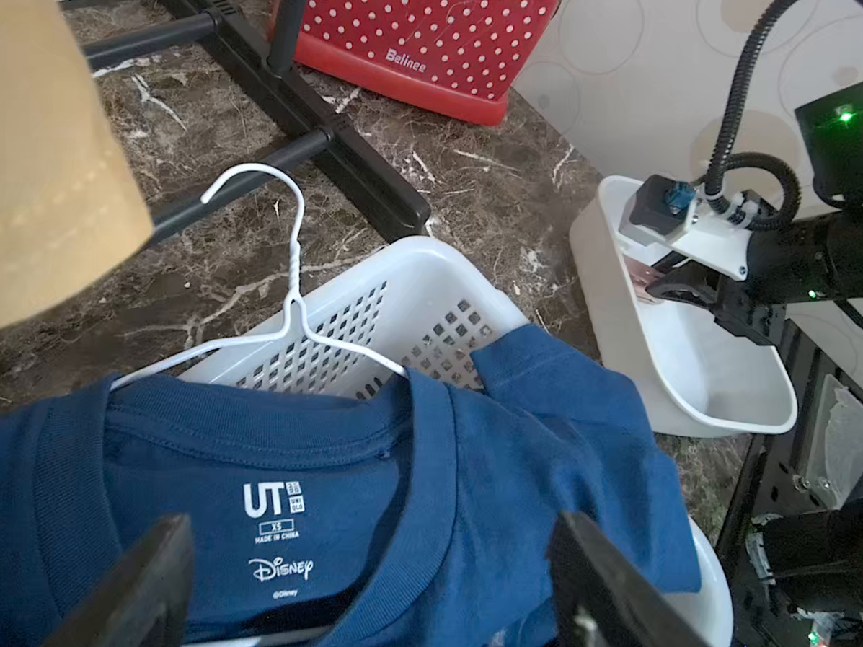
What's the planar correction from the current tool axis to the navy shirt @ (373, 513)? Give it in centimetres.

right 0.1 centimetres, then down 8.4 centimetres

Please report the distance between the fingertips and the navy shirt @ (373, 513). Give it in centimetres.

11.0 centimetres

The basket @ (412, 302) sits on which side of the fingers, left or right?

right

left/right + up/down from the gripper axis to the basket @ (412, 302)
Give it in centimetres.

right 2.8 centimetres, then down 8.1 centimetres

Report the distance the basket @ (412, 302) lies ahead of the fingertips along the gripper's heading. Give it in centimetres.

22.3 centimetres

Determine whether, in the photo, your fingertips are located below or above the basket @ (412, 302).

below

